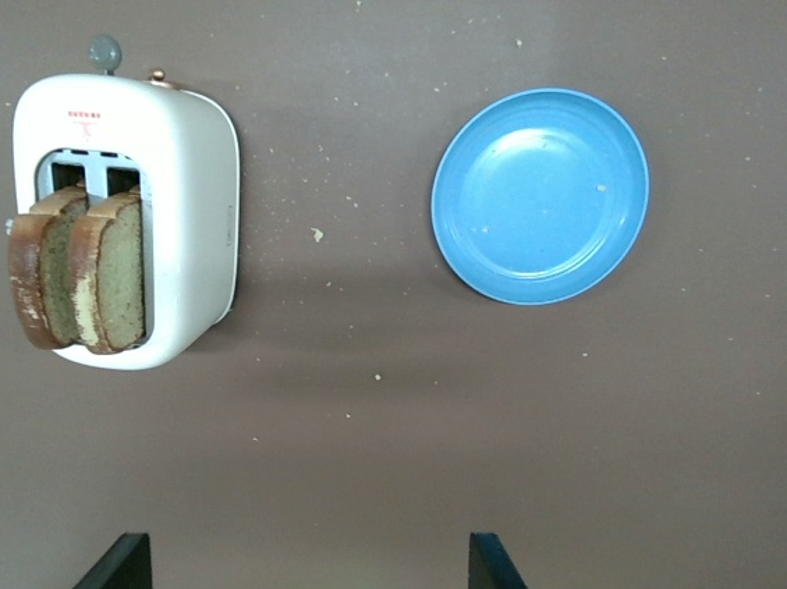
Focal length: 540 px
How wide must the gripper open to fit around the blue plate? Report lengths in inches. 7.8 inches
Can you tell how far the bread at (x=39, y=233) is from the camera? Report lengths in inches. 13.5 inches
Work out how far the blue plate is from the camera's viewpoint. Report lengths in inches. 20.2 inches
